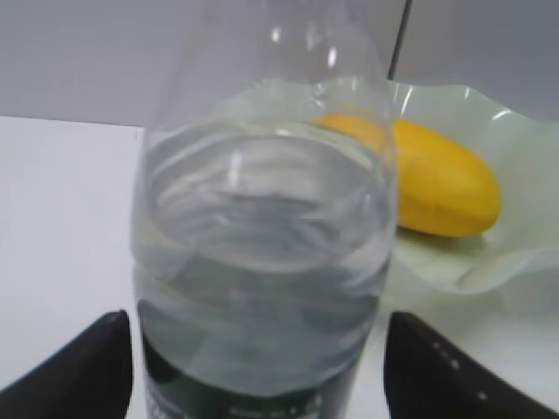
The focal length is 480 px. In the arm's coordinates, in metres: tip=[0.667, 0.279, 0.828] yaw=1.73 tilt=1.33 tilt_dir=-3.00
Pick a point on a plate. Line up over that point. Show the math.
Plate: pixel (520, 128)
Going straight down, the gripper lands: below the picture
Error right in the picture ≈ 0.167 m
Error up in the picture ≈ 0.201 m
Picture right, in the arm's axes = (cos(yaw), sin(yaw)) = (cos(1.73), sin(1.73)) = (-0.159, 0.987)
Picture up, in the arm's axes = (-sin(yaw), cos(yaw)) = (-0.987, -0.159)
Move = error right × picture right + error up × picture up = 0.167 × (-0.159, 0.987) + 0.201 × (-0.987, -0.159) = (-0.225, 0.133) m
Target = tip + move = (0.667, 0.279) + (-0.225, 0.133) = (0.442, 0.412) m
Distance to move = √((-0.225)² + 0.133²) = 0.261 m
Lined up before the move (within 0.02 m)? 0.261 ≥ 0.02, so no
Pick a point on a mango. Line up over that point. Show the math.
Mango: pixel (442, 187)
Going straight down, the gripper lands: below the picture
Error right in the picture ≈ 0.101 m
Error up in the picture ≈ 0.139 m
Picture right, in the arm's axes = (cos(yaw), sin(yaw)) = (cos(1.73), sin(1.73)) = (-0.159, 0.987)
Picture up, in the arm's axes = (-sin(yaw), cos(yaw)) = (-0.987, -0.159)
Move = error right × picture right + error up × picture up = 0.101 × (-0.159, 0.987) + 0.139 × (-0.987, -0.159) = (-0.153, 0.078) m
Target = tip + move = (0.667, 0.279) + (-0.153, 0.078) = (0.514, 0.357) m
Distance to move = √((-0.153)² + 0.078²) = 0.172 m
Lined up before the move (within 0.02 m)? 0.172 ≥ 0.02, so no
